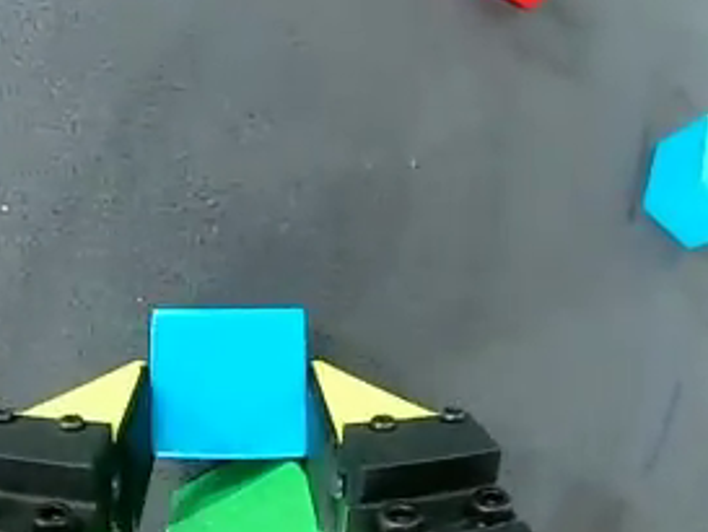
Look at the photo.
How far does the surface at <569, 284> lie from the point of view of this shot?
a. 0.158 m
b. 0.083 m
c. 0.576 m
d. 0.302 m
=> a
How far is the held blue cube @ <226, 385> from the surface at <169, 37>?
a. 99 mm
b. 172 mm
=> a
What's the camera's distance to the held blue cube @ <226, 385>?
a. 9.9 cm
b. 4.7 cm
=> a
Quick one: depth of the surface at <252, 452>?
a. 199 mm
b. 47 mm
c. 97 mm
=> c
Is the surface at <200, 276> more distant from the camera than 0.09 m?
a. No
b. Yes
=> b
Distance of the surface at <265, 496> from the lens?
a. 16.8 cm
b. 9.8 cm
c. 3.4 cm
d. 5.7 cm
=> b
